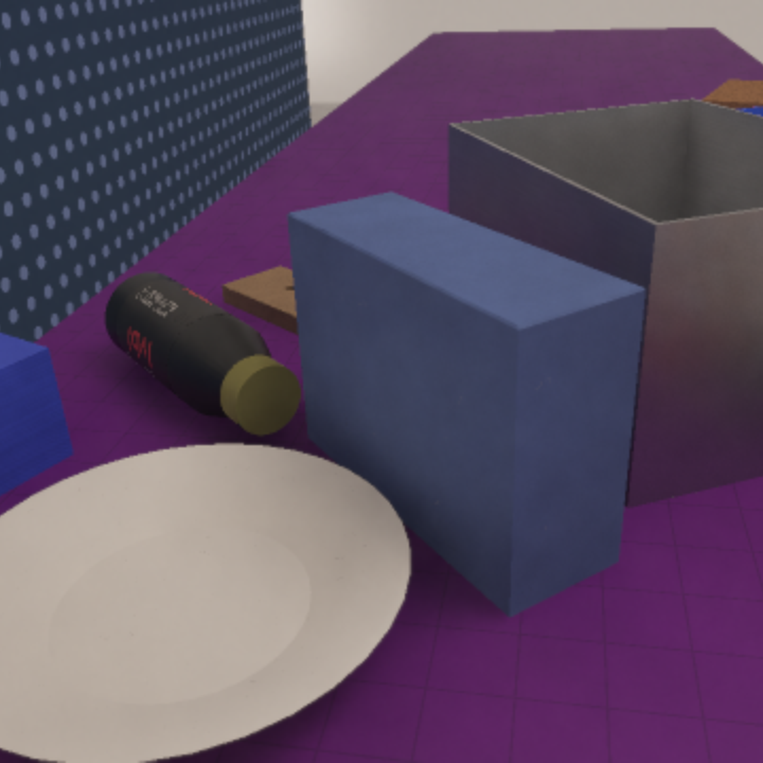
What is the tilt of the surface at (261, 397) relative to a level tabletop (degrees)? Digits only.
90
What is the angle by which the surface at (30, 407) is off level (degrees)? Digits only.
90
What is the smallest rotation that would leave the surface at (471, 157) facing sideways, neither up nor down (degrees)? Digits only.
0
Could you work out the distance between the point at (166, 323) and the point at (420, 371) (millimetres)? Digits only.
157
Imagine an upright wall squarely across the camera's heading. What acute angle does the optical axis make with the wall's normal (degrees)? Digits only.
27
